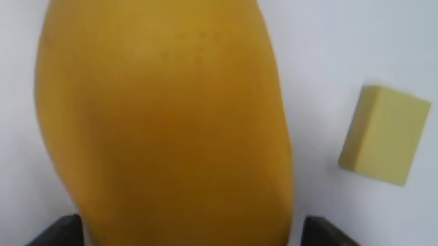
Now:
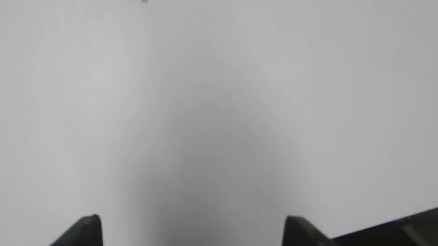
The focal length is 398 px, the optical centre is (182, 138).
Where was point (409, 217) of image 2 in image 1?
out of view
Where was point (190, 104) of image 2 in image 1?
out of view
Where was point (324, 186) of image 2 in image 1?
out of view
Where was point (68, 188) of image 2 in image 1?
out of view
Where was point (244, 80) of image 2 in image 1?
out of view
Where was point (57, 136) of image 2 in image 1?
out of view
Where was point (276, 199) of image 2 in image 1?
out of view
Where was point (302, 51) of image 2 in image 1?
out of view
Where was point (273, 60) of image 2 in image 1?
out of view
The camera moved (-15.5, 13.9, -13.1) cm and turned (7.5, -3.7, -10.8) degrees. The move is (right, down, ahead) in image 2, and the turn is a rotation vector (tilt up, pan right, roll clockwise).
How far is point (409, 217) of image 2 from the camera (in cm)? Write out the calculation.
Same point in image 1: out of view, so can't triangulate
Estimated depth ≈ 27.6 cm
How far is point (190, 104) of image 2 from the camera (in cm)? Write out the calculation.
Same point in image 1: out of view, so can't triangulate
Estimated depth ≈ 26.4 cm
